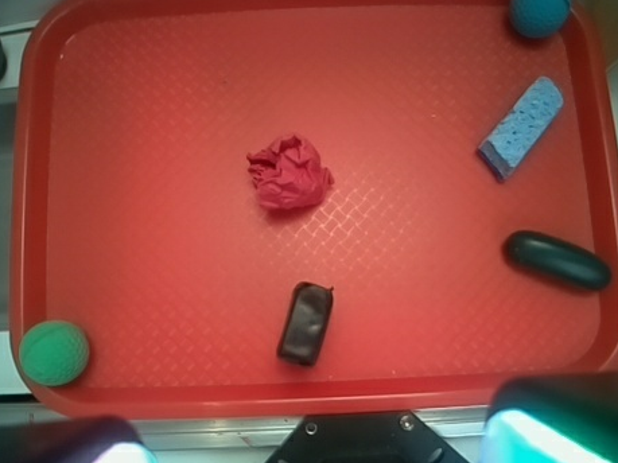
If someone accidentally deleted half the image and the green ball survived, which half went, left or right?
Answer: Right
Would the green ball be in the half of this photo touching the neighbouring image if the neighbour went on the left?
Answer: Yes
